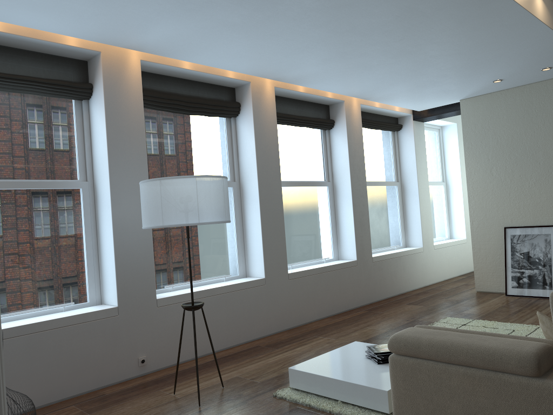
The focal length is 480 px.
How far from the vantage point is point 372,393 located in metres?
3.22

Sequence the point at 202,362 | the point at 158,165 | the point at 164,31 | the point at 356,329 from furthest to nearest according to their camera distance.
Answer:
the point at 356,329 → the point at 158,165 → the point at 202,362 → the point at 164,31

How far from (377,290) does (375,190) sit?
5.63ft

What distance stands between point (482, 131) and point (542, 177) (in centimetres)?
110

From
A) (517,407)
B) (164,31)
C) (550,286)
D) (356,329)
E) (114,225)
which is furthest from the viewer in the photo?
(550,286)

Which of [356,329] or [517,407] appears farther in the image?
[356,329]

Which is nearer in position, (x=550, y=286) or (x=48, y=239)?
(x=48, y=239)

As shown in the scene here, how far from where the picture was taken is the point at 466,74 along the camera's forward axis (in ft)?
19.8

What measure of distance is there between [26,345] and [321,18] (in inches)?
140

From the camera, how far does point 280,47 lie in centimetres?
461

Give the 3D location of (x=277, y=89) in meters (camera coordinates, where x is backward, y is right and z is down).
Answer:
(-6.11, 0.02, -1.50)

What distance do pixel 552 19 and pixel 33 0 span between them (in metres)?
4.62

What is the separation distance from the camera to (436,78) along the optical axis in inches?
241

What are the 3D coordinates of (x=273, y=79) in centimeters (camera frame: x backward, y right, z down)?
(-565, -4, -151)

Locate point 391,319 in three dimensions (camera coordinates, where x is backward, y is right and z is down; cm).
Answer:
(-600, 144, 140)

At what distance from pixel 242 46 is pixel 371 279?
4.09 metres

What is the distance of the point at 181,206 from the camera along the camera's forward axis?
351 centimetres

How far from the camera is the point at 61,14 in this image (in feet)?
11.7

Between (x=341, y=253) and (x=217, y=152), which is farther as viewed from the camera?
(x=341, y=253)

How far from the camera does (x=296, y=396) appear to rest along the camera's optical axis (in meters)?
3.59

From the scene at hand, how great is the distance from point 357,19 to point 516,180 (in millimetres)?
4193

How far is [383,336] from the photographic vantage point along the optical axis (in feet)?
17.1

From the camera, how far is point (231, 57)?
4779 mm
